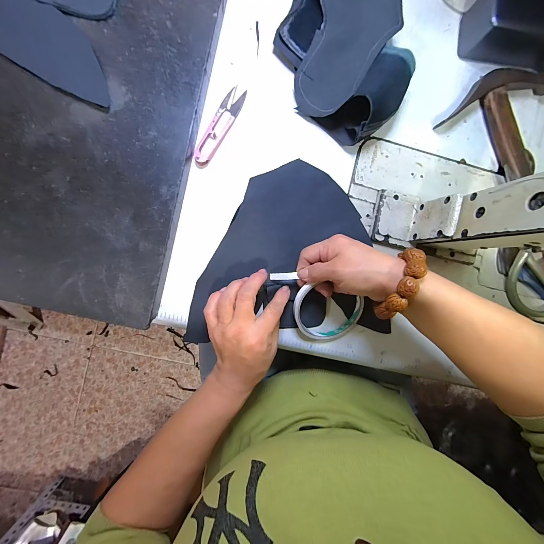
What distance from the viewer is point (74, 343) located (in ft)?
3.372

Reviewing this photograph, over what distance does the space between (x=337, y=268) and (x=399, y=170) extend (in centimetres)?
17.9

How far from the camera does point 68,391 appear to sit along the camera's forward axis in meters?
1.024

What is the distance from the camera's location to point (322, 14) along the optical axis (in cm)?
28.3

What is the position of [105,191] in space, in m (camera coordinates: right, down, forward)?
(-0.177, -0.086, 0.269)

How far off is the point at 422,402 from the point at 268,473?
1.231 m

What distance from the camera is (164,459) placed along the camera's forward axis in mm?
260

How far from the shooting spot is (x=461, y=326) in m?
0.222

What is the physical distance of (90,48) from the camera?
0.259 metres

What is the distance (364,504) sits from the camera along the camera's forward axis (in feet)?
0.577

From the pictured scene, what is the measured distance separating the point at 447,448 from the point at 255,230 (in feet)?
4.243

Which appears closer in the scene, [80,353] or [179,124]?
[179,124]

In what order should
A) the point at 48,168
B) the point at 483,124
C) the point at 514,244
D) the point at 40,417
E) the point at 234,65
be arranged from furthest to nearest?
the point at 40,417
the point at 483,124
the point at 234,65
the point at 48,168
the point at 514,244

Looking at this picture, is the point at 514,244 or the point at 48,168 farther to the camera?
the point at 48,168

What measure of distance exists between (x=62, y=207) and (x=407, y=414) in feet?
1.650

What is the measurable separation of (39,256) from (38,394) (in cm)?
113.7

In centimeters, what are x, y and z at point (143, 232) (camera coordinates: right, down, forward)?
(-13.9, -4.3, 27.4)

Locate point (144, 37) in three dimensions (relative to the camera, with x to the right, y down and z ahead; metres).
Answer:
(-0.133, -0.245, 0.265)

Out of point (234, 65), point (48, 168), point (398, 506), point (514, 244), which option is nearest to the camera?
point (398, 506)

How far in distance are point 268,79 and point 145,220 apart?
0.728 ft

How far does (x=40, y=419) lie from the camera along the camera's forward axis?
1.026 m

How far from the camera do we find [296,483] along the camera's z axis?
18.8cm

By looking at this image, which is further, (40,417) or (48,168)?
(40,417)
